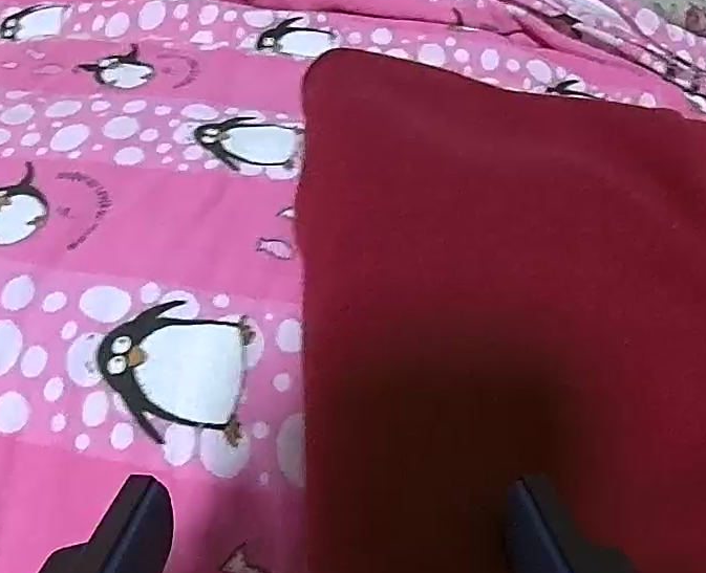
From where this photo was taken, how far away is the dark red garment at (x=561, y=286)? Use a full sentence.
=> From the viewpoint of this photo, the dark red garment at (x=561, y=286) is 15.8 cm away.
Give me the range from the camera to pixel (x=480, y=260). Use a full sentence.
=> The depth of pixel (x=480, y=260) is 16.2 cm.
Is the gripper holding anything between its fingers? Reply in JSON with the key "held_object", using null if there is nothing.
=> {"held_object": null}
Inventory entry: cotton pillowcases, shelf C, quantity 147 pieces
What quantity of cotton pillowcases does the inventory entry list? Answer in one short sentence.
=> The entry lists 147 pieces.
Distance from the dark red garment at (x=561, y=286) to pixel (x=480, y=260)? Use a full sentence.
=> distance from pixel (x=480, y=260) to the dark red garment at (x=561, y=286) is roughly 2.2 cm
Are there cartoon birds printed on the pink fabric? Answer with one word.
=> Yes
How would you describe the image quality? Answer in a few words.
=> Slightly soft and grainy, with a dark shadow
